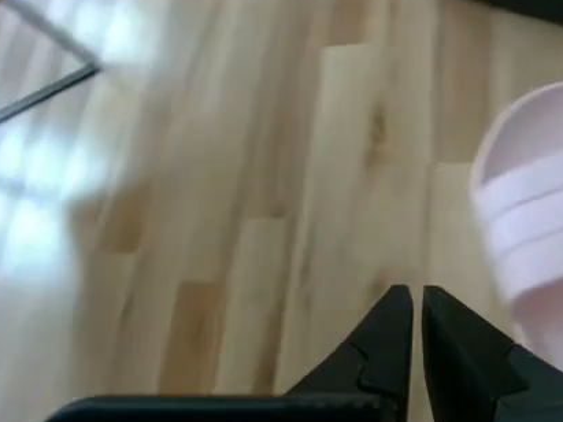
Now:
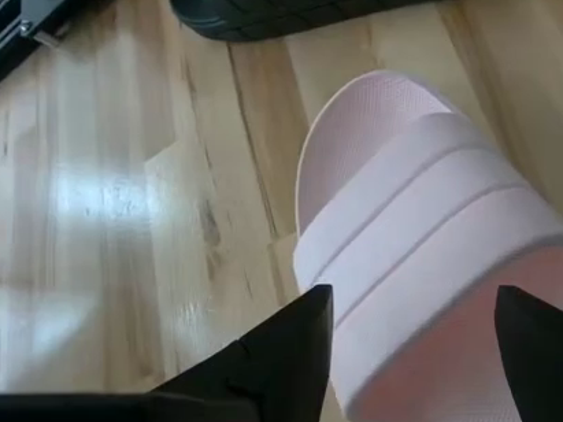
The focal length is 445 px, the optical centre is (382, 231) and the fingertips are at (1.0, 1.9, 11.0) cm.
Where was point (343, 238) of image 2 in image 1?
[536, 192]
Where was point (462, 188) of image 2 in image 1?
out of view
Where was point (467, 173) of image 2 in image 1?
out of view
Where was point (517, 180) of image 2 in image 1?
out of view
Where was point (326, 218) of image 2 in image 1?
[526, 174]
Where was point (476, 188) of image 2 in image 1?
out of view
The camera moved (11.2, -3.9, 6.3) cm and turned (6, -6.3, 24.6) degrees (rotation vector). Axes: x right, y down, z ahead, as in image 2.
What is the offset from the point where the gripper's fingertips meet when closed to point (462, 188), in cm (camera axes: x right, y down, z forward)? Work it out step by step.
In image 1: out of view, so can't triangulate
Depth by eye ≈ 13.7 cm
Right of the camera = (x − centre x) × depth / focal length = (462 − 382) × 13.7 / 445 = 2.5 cm
Down from the camera = (y − centre y) × depth / focal length = (188 − 231) × 13.7 / 445 = -1.3 cm
Offset = (right, down, depth) − fingertips = (2.5, -1.3, 13.7) − (1.0, 1.9, 11.0) = (1.5, -3.2, 2.7) cm
Between the fingers? no
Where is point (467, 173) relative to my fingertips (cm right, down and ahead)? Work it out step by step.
In image 1: out of view, so can't triangulate
Depth by eye ≈ 14.1 cm
Right of the camera = (x − centre x) × depth / focal length = (467 − 382) × 14.1 / 445 = 2.7 cm
Down from the camera = (y − centre y) × depth / focal length = (173 − 231) × 14.1 / 445 = -1.8 cm
Offset = (right, down, depth) − fingertips = (2.7, -1.8, 14.1) − (1.0, 1.9, 11.0) = (1.7, -3.7, 3.1) cm
Between the fingers? no
